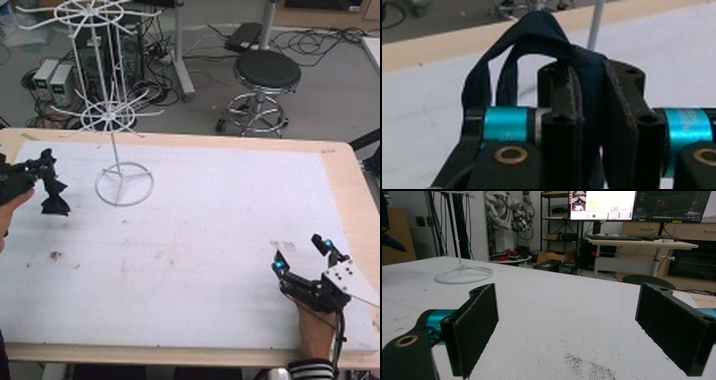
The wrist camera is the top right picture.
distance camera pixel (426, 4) approximately 1.615 metres
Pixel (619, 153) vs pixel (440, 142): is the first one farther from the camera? no
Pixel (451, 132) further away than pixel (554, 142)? yes
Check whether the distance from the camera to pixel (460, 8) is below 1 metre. no
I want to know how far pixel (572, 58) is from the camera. approximately 0.110 metres
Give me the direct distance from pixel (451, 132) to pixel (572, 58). approximately 0.234 metres
